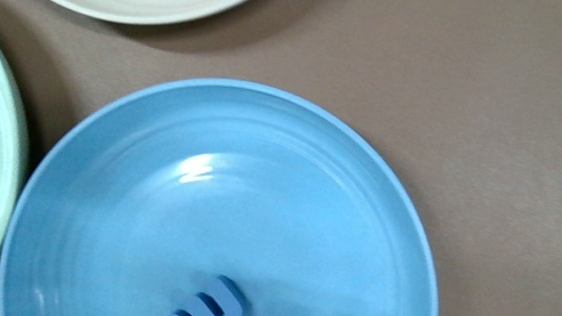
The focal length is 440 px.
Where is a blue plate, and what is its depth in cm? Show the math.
Location: (195, 179)
Opposite edges: (1, 262), (422, 231)
Span in the image = sqrt((422 - 1)**2 + (262 - 231)**2) = 422 px
Physical span ~ 18.7 cm
Distance = focal length * physical span / span in the image = 440 * 18.7 / 422 = 19.5 cm
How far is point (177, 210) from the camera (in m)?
0.214
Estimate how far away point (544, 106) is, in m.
0.202
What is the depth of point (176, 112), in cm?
19.8
